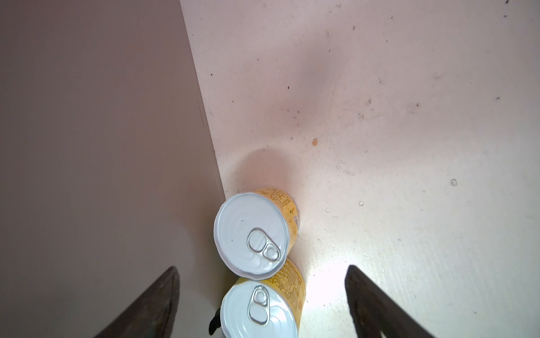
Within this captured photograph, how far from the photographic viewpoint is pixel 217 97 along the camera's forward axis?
25.6 centimetres

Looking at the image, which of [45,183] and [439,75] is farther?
[439,75]

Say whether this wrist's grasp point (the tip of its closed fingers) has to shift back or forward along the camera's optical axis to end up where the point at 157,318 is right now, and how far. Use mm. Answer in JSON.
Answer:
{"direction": "back", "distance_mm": 19}

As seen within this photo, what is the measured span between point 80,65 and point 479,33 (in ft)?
1.043

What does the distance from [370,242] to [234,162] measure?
0.573ft

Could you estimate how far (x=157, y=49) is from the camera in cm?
20.6

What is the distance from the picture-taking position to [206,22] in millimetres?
260

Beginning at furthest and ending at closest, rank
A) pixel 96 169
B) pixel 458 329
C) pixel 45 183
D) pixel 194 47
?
pixel 194 47
pixel 458 329
pixel 96 169
pixel 45 183

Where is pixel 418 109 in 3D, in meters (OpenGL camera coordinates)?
(0.151, 0.052, -0.179)

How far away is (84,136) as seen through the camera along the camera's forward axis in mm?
120

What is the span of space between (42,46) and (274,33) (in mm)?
204

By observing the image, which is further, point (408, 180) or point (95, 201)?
point (408, 180)

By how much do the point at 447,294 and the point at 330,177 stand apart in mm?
141

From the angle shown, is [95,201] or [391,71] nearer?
[95,201]

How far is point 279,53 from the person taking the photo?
22.5 cm

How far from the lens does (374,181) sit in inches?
7.55

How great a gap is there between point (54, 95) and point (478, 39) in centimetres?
32.2

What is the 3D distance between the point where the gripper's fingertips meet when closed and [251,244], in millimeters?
83

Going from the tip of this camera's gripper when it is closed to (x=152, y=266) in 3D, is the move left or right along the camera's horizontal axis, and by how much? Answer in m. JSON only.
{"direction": "left", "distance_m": 0.077}

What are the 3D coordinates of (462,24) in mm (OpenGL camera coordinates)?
(180, 119, -167)

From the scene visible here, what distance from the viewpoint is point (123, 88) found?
0.510 feet

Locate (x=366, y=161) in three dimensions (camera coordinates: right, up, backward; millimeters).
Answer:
(111, 6, -194)

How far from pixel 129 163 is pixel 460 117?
0.926 feet

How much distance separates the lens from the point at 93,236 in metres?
0.111

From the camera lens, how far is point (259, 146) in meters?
0.235

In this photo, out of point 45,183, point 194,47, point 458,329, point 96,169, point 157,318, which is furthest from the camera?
point 194,47

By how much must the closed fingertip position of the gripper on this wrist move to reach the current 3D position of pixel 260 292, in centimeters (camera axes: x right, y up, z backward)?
(0.2, -5.6, -7.9)
